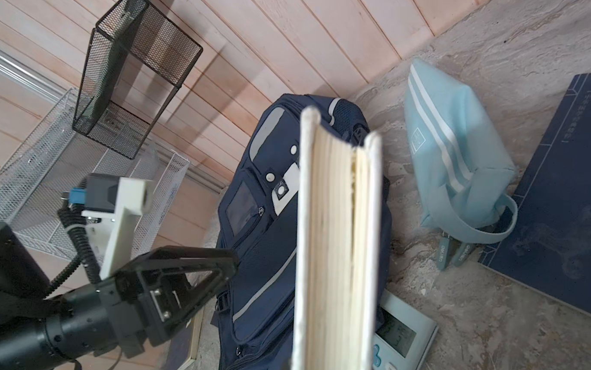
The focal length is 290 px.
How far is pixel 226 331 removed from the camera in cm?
41.0

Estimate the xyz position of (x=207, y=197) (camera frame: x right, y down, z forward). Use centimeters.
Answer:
(-29.7, 4.2, 102.4)

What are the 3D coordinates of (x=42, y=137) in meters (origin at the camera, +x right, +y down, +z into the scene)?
(-0.536, -0.093, 0.681)

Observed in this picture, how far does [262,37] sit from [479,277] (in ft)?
1.780

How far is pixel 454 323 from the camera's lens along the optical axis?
233 mm

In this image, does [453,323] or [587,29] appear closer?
[453,323]

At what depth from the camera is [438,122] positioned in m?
0.288

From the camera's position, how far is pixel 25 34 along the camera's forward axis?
725mm

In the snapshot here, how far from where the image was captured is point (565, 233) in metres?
0.196

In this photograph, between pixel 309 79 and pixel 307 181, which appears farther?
pixel 309 79

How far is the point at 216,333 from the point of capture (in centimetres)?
55.7

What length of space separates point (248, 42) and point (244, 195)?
29.1 centimetres

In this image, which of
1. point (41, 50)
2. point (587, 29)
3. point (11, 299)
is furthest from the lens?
point (41, 50)

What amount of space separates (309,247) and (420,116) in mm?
311

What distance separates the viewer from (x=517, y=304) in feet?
0.671

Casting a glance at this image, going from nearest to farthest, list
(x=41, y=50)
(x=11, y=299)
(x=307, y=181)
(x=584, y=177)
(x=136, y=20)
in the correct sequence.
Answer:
(x=307, y=181), (x=584, y=177), (x=11, y=299), (x=136, y=20), (x=41, y=50)

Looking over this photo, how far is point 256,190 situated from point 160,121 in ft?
1.579

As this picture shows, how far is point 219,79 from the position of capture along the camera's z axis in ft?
2.287

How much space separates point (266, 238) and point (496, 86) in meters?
0.359

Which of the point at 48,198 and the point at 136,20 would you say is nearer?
the point at 136,20

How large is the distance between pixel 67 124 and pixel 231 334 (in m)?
0.619

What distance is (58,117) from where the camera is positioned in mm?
708

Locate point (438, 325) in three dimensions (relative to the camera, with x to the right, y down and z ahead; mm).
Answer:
(126, 116, 236)
